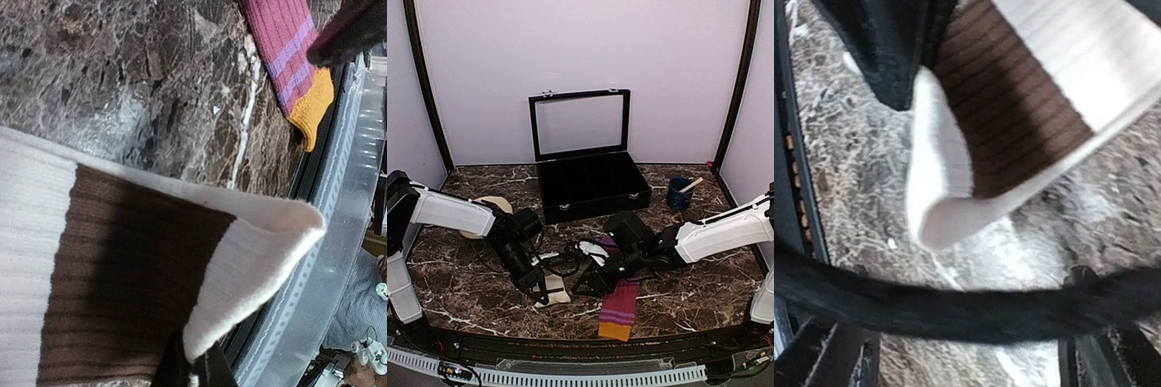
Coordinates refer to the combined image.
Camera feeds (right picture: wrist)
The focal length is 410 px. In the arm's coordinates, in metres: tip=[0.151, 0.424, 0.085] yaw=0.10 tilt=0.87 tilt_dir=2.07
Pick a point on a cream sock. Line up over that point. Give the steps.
Cream sock: at (1013, 89)
Where the gripper would land: (1053, 259)
Gap right in the image ≈ -0.014 m
Gap up in the image ≈ 0.066 m
Image right, in the arm's axes = (cos(yaw), sin(yaw)) = (cos(0.10), sin(0.10)) = (0.995, 0.100)
Image up, in the arm's axes = (-sin(yaw), cos(yaw)) = (-0.100, 0.995)
Move = gap right × image right + gap up × image up = -0.014 × (0.995, 0.100) + 0.066 × (-0.100, 0.995) = (-0.021, 0.064) m
New position = tip + move = (0.151, 0.424) + (-0.021, 0.064) = (0.130, 0.488) m
Length of the move = √((-0.021)² + 0.064²) = 0.067 m
Lined up to begin with (within 0.02 m)? 0.067 ≥ 0.02, so no
